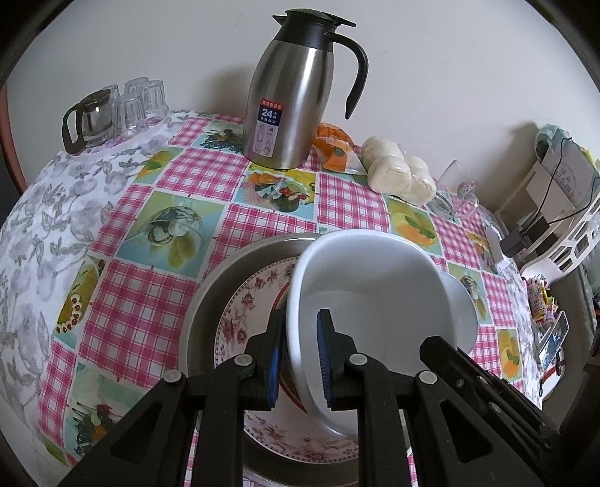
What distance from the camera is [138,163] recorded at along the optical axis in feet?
0.987

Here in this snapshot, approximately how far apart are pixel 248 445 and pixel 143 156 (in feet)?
1.439

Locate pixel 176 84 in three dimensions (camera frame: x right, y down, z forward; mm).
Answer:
(-298, -423, 381)

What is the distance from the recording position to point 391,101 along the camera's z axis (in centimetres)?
41.7

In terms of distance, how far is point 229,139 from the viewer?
1.278 feet

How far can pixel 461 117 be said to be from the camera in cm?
40.1

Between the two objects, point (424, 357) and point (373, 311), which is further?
point (373, 311)

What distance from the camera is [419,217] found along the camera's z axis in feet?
1.305

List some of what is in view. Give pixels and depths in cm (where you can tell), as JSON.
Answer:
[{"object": "grey metal pan", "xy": [225, 270], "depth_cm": 18.2}, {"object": "white rack", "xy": [563, 225]}, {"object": "white square bowl", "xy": [375, 285], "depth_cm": 15.7}, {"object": "steel thermos jug", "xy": [296, 94], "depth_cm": 26.6}, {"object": "floral plate", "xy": [248, 311], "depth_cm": 18.4}, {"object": "round white bowl", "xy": [463, 311], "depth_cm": 25.1}]

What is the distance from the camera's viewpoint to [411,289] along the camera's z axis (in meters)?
0.143

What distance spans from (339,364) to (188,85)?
618 millimetres

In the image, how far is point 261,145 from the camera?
13.21 inches

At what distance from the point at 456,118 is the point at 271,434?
703 millimetres

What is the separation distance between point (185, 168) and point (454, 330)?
0.389m

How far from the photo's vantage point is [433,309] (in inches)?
5.13

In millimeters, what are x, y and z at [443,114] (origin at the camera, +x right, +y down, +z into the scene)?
(363, -360, 410)

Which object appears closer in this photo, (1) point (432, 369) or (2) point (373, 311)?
(1) point (432, 369)
